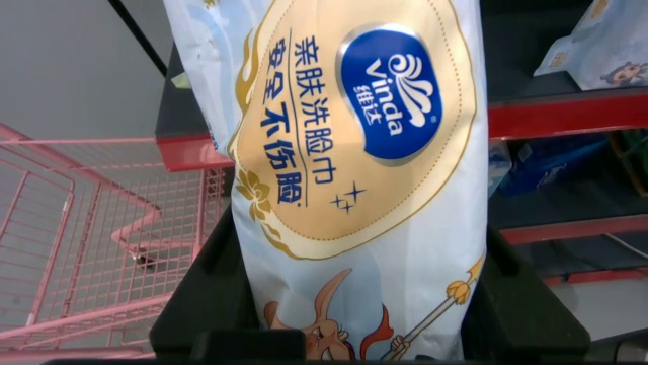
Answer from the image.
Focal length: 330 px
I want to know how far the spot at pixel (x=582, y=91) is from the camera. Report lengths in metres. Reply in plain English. 0.350 metres from the camera.
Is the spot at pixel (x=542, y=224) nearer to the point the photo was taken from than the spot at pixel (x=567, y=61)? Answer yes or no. No
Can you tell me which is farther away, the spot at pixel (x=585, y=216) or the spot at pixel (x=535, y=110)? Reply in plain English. The spot at pixel (x=585, y=216) is farther.
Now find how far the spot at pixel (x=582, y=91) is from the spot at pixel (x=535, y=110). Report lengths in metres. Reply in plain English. Straight line: 0.051 metres.
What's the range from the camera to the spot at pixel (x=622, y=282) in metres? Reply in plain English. Around 1.067 metres.
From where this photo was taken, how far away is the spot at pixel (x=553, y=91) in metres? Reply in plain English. Around 0.352 metres.
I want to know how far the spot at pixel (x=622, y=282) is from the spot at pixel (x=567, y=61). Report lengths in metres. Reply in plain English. The distance is about 1.073 metres.
